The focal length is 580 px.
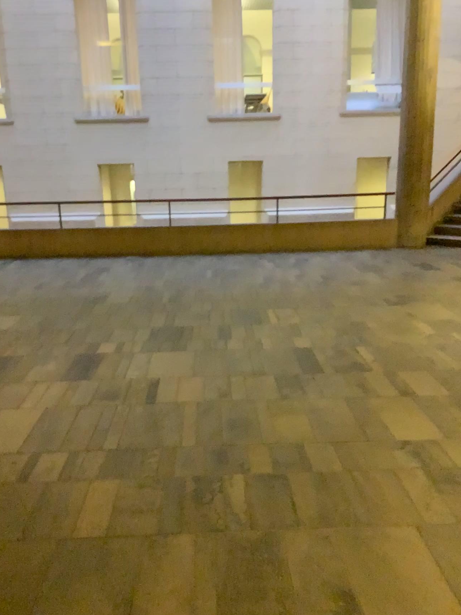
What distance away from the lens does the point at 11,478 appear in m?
2.83

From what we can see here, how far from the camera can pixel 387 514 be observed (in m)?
2.52

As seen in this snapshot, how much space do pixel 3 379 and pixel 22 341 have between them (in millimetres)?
731

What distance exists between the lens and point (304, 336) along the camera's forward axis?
486 centimetres

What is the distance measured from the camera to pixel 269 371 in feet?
13.8

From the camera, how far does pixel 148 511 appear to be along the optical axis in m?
2.56

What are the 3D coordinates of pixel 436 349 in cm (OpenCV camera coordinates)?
(161, 33, 450)

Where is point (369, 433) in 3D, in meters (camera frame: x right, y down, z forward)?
(0.78, 0.71, 3.25)

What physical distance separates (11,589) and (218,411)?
1.70m

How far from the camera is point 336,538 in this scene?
236 centimetres

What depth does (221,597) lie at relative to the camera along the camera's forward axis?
2054 mm

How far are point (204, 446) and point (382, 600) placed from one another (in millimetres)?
1334

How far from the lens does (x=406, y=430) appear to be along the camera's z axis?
129 inches

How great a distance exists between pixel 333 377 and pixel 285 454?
115 cm

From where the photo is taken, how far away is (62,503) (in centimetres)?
262

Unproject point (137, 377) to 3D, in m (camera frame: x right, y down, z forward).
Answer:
(-0.67, 0.50, 4.11)

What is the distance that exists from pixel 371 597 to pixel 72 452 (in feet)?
5.70

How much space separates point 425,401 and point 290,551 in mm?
1742
